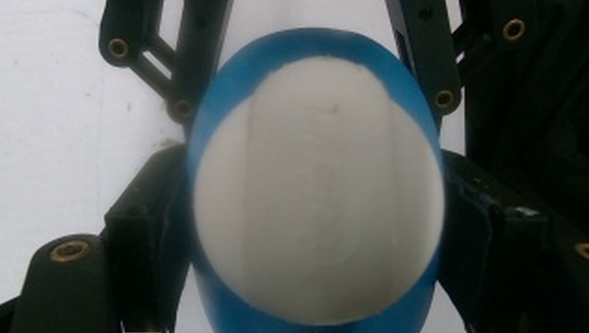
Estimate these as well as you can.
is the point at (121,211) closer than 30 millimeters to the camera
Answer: nope
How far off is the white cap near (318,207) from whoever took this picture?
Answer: 63 millimeters or so.
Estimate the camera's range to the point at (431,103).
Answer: Around 111 millimeters.
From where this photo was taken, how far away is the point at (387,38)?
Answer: Looks like 333 millimeters.
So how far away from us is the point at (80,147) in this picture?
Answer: I'd say 333 millimeters.
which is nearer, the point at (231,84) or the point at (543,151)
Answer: That would be the point at (231,84).
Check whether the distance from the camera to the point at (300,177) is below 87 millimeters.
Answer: yep
